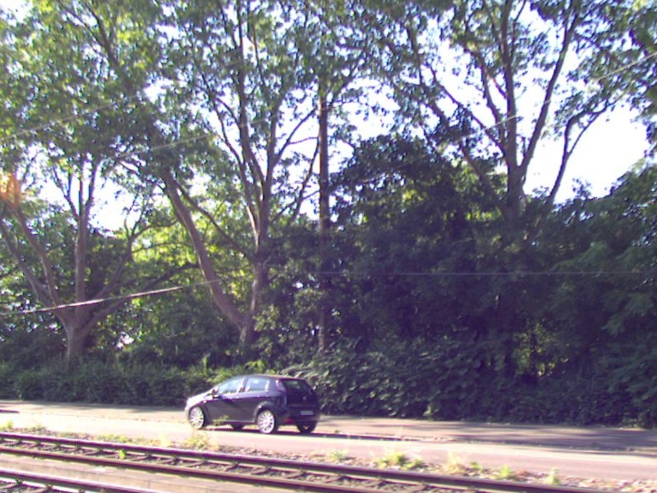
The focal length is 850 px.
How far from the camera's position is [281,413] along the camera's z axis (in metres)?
20.8

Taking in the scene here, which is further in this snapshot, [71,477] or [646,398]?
[646,398]

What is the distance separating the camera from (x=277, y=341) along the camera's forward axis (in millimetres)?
31059

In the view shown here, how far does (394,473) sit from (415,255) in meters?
13.8

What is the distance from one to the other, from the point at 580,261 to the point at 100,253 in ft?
93.3

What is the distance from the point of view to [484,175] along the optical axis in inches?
1051

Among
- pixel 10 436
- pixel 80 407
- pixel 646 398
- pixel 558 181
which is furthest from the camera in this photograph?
pixel 80 407

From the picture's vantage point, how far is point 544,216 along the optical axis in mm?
23943

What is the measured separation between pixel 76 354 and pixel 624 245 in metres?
24.8

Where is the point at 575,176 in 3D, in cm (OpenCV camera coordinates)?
(961, -259, 3377)

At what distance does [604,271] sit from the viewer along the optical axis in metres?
22.5

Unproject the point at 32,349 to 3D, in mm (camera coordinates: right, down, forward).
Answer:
(-13969, 4741, 40166)

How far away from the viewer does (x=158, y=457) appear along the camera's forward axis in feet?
43.4

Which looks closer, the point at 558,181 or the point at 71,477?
the point at 71,477

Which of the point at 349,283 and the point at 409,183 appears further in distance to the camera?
the point at 349,283

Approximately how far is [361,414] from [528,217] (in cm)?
782

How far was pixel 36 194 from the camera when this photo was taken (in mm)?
51263

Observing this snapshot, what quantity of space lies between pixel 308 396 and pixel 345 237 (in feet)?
22.0

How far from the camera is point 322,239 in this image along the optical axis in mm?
28880

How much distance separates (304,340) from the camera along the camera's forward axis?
93.5 ft

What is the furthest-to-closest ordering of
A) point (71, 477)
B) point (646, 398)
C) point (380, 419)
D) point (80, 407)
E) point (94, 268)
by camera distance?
point (94, 268), point (80, 407), point (380, 419), point (646, 398), point (71, 477)

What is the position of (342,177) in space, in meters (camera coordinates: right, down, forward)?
(0.47, -2.17, 28.87)

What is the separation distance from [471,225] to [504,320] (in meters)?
2.91
